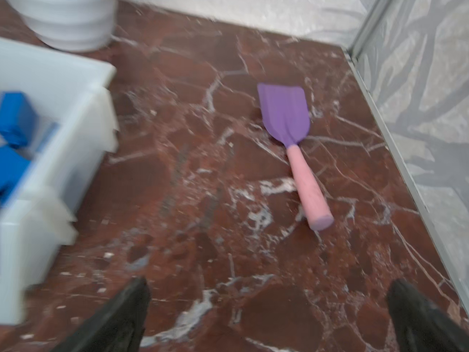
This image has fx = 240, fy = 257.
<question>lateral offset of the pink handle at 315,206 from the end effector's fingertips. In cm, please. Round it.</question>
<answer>Right: 5 cm.</answer>
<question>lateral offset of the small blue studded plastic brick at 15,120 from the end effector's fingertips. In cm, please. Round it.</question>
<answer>Left: 22 cm.</answer>
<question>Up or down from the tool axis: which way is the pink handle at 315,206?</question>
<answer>Down.</answer>
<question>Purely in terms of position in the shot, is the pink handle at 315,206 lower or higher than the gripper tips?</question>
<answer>Higher.</answer>
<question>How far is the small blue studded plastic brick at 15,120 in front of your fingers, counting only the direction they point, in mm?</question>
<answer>Approx. 144 mm.</answer>
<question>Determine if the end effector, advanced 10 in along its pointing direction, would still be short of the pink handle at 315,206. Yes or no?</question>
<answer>No.</answer>
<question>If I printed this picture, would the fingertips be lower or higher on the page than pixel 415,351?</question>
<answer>Higher.</answer>
